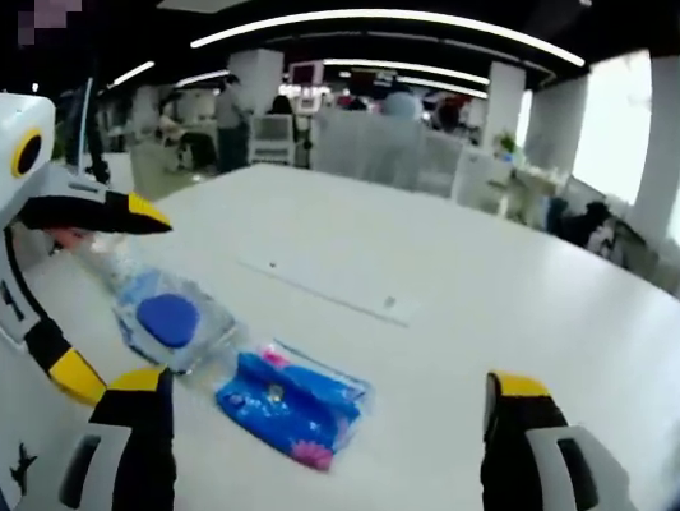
I want to know how far the spot at pixel x=221, y=231 is from the camera.
A) 1051 mm
B) 264 mm
C) 527 mm
D) 2096 mm
Answer: C
Distance from camera to the spot at pixel x=179, y=90: does it exceed 3000 mm?
A) Yes
B) No
Answer: A
Less than 400 mm from the camera: is that where the spot at pixel x=448, y=397 is?
A) No
B) Yes
Answer: B
How do the spot at pixel x=203, y=136 and the spot at pixel x=176, y=321 compare, which is closer to the camera?
A) the spot at pixel x=203, y=136
B) the spot at pixel x=176, y=321
Answer: B
